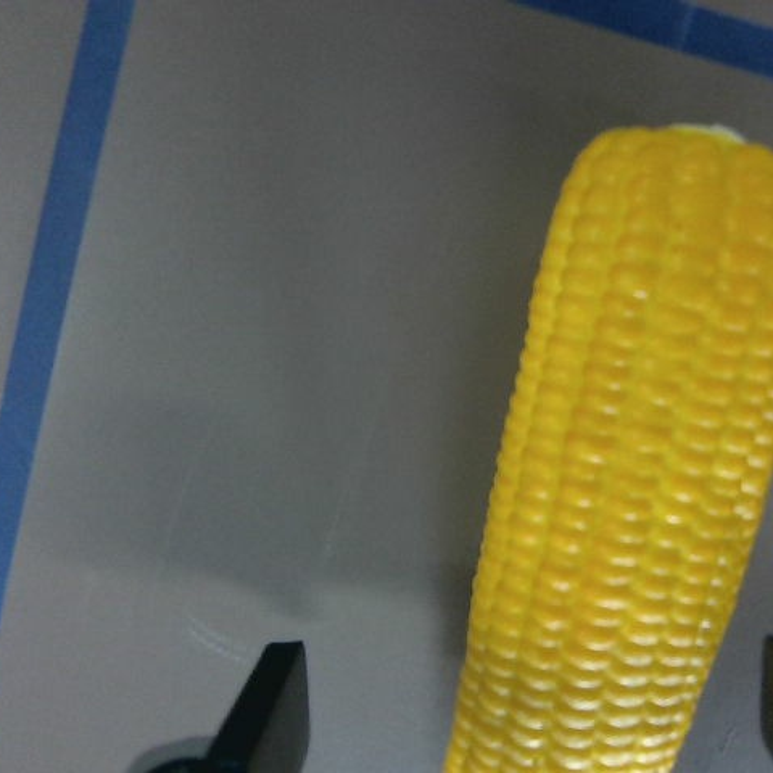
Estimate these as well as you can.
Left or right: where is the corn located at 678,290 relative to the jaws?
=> right
